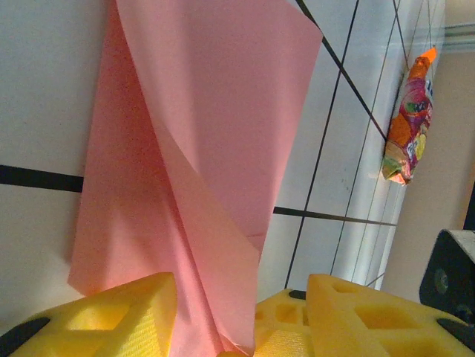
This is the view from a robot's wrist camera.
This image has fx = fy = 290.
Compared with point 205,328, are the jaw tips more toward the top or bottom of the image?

top

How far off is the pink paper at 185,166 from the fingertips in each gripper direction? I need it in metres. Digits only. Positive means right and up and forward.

-0.02, +0.03, +0.02

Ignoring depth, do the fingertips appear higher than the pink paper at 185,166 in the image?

no

